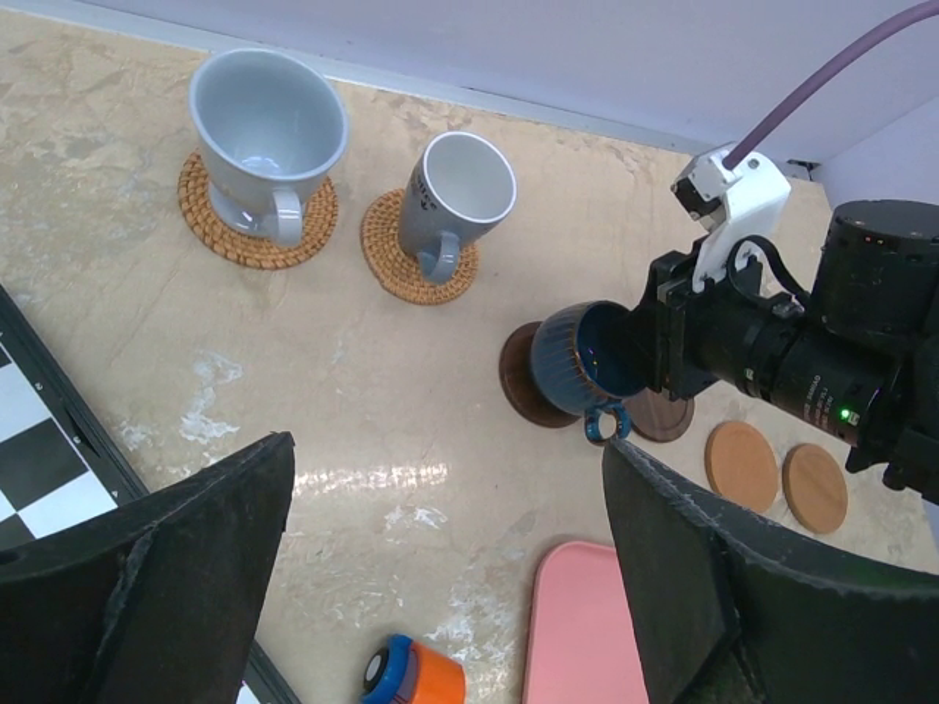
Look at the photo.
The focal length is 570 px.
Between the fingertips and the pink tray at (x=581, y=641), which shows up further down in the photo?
In the photo, the pink tray at (x=581, y=641) appears further down.
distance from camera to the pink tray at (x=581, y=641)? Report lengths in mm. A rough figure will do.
I'd estimate 423 millimetres.
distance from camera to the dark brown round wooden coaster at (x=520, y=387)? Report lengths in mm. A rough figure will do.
I'd estimate 455 millimetres.
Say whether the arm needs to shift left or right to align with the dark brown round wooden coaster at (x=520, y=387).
That's right.
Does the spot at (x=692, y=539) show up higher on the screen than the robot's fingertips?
No.
